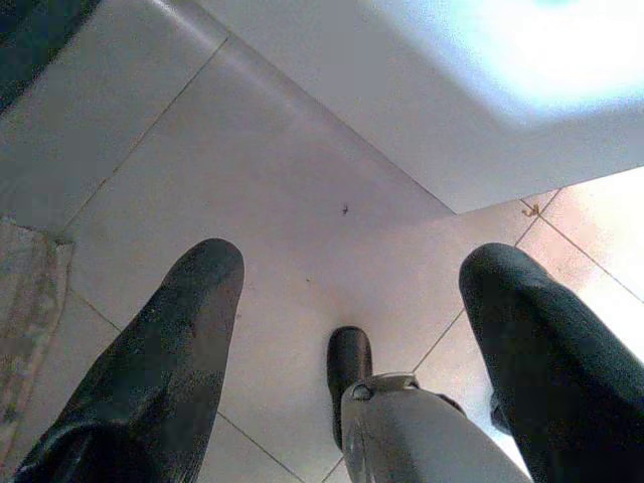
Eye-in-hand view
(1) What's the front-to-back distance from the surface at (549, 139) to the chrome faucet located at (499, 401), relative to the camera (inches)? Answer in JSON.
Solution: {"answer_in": null}
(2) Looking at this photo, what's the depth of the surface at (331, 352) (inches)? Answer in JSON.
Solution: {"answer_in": 24.3}
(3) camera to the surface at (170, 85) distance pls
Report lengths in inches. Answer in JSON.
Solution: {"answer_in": 25.3}
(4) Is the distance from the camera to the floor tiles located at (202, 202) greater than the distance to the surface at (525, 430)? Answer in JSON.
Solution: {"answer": true}
